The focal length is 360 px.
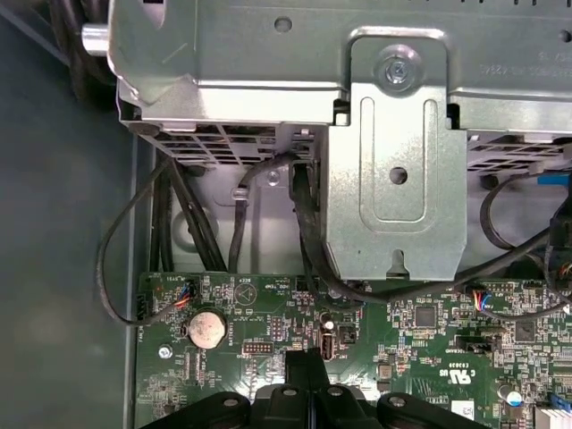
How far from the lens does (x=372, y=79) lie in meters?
0.122

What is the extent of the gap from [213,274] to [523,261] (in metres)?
0.186

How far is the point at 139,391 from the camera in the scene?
0.647 feet

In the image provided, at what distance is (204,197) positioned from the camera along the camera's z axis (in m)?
0.219

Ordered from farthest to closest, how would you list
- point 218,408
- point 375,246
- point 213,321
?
point 213,321 > point 375,246 > point 218,408

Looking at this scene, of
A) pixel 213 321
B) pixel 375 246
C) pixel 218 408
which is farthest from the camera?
pixel 213 321

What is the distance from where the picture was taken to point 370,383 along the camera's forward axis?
0.199 metres

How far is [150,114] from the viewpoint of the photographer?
122mm

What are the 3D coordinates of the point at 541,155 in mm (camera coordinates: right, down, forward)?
(119, -29, 163)

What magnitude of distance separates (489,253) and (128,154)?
0.713 feet

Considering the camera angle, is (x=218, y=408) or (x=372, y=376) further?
(x=372, y=376)

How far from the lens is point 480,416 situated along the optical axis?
20.0 cm

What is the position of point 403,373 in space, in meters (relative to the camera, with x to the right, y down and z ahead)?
(0.068, 0.088, 0.200)

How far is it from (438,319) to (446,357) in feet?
0.071

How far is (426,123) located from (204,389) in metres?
0.177

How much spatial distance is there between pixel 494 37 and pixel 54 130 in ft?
0.522

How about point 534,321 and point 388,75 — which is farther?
point 534,321

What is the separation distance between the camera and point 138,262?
0.655 feet

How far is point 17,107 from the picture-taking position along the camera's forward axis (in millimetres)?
108

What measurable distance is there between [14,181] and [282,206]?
13.6 centimetres

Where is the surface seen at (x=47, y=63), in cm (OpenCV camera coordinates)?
(-8.2, -5.3, 12.1)

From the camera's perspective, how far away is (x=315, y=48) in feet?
0.401

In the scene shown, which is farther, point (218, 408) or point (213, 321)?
point (213, 321)
